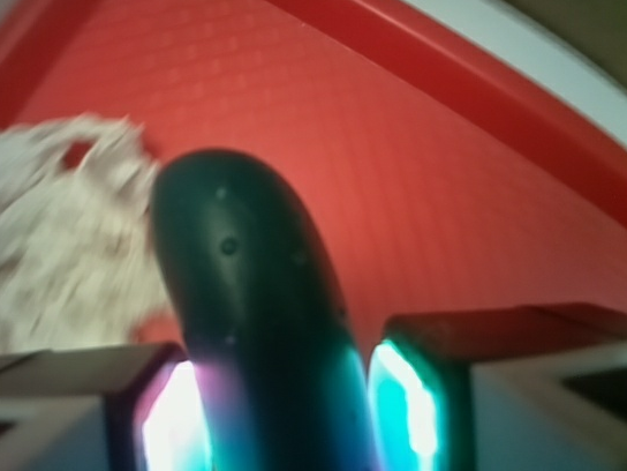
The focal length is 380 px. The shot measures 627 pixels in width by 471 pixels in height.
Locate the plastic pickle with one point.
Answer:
(255, 323)

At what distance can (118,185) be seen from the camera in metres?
0.138

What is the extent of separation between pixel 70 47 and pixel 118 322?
11.7 centimetres

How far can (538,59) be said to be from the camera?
15.9 cm

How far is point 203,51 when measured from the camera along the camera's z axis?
154mm

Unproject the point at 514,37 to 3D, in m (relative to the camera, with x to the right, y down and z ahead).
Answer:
(0.085, -0.083, 0.158)

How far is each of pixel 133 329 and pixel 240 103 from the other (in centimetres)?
9.8

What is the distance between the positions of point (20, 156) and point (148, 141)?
0.159 ft

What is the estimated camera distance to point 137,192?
0.454 ft

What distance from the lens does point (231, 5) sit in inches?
6.20

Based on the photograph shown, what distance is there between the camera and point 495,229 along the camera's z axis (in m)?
0.158

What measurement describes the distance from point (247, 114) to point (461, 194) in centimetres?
9.4

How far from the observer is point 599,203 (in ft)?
0.529

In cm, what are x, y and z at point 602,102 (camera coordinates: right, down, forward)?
(12.5, -5.7, 16.0)

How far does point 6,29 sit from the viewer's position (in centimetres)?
13.3
